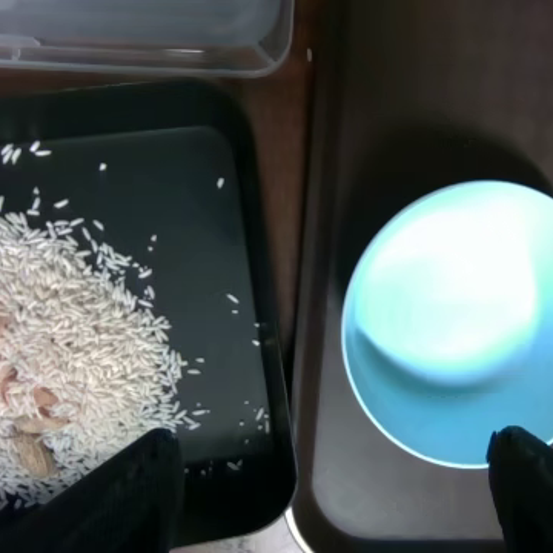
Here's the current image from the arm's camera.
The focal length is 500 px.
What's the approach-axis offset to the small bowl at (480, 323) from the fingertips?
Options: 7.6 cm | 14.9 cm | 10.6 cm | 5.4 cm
14.9 cm
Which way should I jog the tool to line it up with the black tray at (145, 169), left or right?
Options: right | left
left
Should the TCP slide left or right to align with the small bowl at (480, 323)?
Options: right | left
right
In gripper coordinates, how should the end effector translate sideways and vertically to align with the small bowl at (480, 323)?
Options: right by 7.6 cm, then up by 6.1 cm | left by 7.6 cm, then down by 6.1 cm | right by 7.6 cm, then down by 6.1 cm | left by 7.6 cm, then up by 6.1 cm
right by 7.6 cm, then down by 6.1 cm
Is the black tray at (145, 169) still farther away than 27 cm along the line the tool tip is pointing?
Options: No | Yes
No
